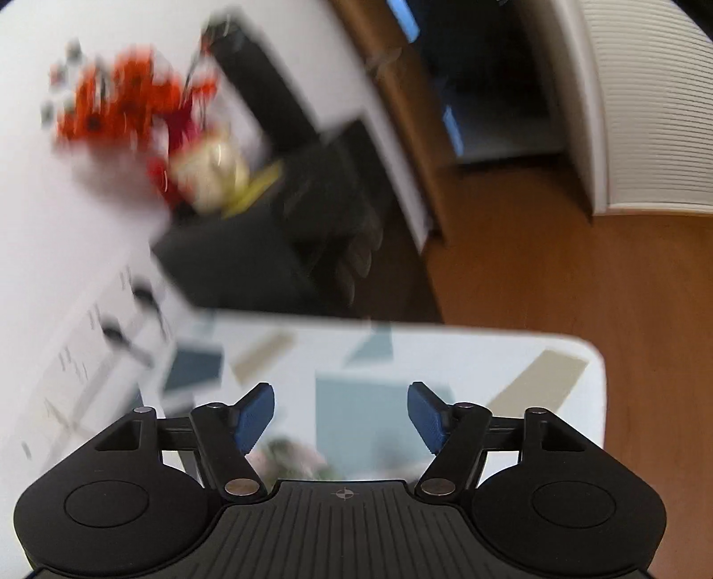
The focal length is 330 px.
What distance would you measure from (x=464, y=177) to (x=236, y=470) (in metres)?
2.034

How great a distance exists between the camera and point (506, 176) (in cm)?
164.2

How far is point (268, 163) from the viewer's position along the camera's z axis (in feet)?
1.347

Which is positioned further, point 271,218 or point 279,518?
point 271,218

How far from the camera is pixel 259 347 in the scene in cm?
38.3

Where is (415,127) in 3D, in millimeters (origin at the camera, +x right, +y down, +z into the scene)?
(295, -735, 1178)

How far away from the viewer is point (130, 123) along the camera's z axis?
340 mm

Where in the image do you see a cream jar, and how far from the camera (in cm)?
[214,174], 35.3 cm

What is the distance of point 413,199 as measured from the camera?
4.425 feet

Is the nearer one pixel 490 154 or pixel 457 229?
pixel 457 229

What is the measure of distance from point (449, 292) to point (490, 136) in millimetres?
1246

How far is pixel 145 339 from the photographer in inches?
19.43

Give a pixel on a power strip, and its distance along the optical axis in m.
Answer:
(112,330), 0.441 m

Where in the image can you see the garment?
[290,459]

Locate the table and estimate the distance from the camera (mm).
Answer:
[490,356], 248 mm

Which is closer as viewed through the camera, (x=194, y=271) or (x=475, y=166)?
(x=194, y=271)

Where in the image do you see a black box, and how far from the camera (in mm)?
[268, 250], 350 mm

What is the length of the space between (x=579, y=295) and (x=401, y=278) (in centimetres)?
83.0

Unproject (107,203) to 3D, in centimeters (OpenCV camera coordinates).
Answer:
(-38.8, -17.6, 43.2)

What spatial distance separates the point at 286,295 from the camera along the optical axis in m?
0.397

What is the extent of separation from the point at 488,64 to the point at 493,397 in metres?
2.076

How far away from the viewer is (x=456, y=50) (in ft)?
4.683
